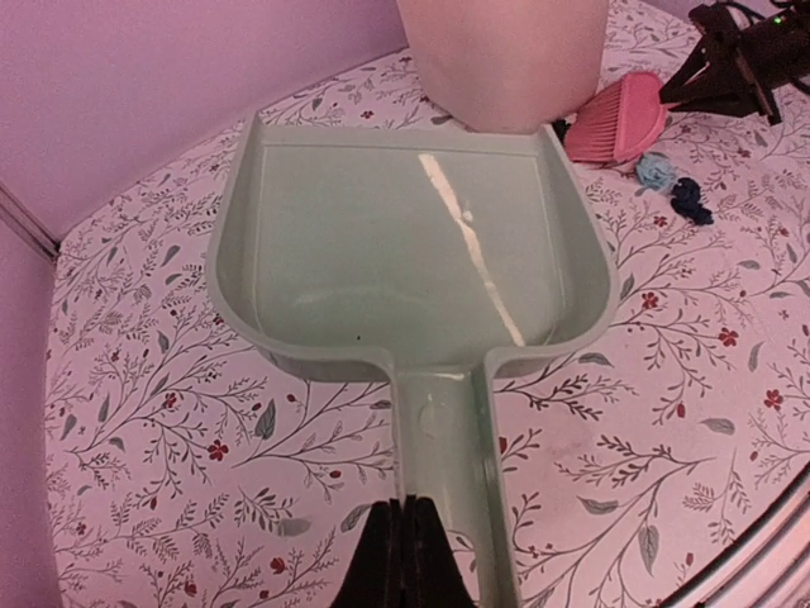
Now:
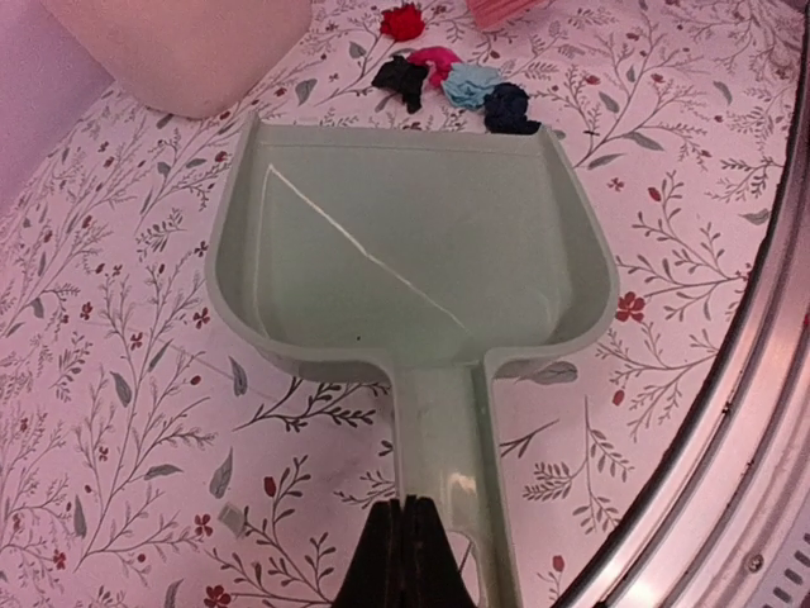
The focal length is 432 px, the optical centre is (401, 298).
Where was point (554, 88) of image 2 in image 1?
[759, 228]
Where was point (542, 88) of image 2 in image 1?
[751, 225]
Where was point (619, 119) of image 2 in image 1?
[796, 268]
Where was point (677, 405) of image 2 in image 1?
[786, 475]
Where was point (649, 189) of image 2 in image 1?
[803, 325]
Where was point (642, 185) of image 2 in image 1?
[799, 321]
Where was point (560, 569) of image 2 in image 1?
[689, 563]
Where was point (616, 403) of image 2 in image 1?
[752, 459]
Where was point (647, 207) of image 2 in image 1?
[799, 337]
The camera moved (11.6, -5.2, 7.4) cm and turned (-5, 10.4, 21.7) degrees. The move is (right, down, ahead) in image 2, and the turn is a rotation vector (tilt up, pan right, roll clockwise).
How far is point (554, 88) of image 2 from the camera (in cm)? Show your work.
In image 1: (759, 228)
Lens distortion: too large to triangulate
Depth ≈ 27.6 cm
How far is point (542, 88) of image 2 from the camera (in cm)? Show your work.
In image 1: (751, 225)
Lens distortion: too large to triangulate
Depth ≈ 27.9 cm
